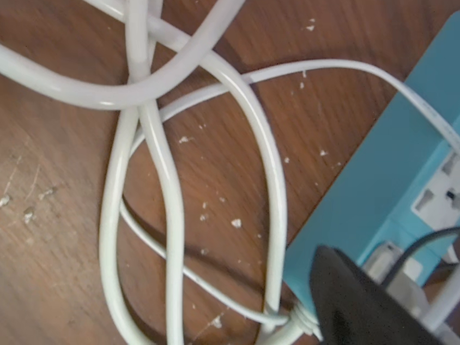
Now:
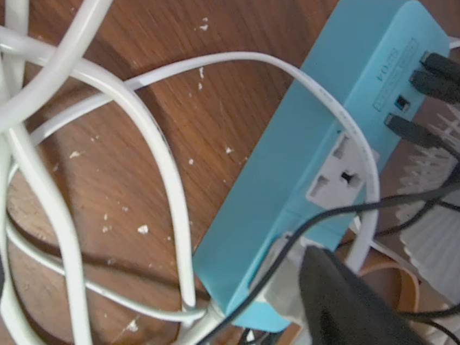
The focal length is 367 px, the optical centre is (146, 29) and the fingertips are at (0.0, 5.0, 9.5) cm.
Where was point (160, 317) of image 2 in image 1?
[246, 315]
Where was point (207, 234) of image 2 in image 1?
[298, 236]
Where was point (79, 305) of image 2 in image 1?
[176, 290]
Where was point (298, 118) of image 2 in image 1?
[402, 130]
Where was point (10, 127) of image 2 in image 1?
[146, 102]
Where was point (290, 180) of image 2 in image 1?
[396, 190]
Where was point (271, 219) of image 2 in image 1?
[374, 227]
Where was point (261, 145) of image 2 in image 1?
[361, 152]
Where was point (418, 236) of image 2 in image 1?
out of view
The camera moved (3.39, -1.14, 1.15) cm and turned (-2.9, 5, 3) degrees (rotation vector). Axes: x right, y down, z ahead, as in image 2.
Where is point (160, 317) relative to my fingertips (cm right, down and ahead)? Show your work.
Same point in image 1: (246, 315)
Lens distortion: small
With the camera's turn undone = (246, 315) rotated by (2.9, -5, -3) degrees = (223, 276)
Parallax in x = 223 − 160 = 63 px
Pixels from centre = 223 − 146 = 77 px
Depth = (focal length × move right − pixels from centre × move ahead) ÷ parallax = (367 × 3.39 − 77 × 1.15) ÷ 63 = (1244.13 − 88.55) ÷ 63 = 1155.58 ÷ 63 = 18.3 cm
Right of the camera ≈ 0.7 cm
Down from the camera ≈ 13.5 cm
Offset = (right, down, depth) − fingertips = (0.7, 13.5, 18.3) − (0.0, 5.0, 9.5) = (0.7, 8.5, 8.8) cm
Is that point where the fingertips would close? no
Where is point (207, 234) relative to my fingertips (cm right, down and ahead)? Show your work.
Same point in image 1: (298, 236)
Lens distortion: small
With the camera's turn undone = (298, 236) rotated by (2.9, -5, -3) degrees = (268, 199)
Parallax in x = 268 − 207 = 61 px
Pixels from centre = 268 − 146 = 122 px
Depth = (focal length × move right − pixels from centre × move ahead) ÷ parallax = (367 × 3.39 − 122 × 1.15) ÷ 61 = (1244.13 − 140.3) ÷ 61 = 1103.83 ÷ 61 = 18.1 cm
Right of the camera ≈ 3.0 cm
Down from the camera ≈ 9.5 cm
Offset = (right, down, depth) − fingertips = (3.0, 9.5, 18.1) − (0.0, 5.0, 9.5) = (3.0, 4.5, 8.6) cm
Is that point where the fingertips would close? no
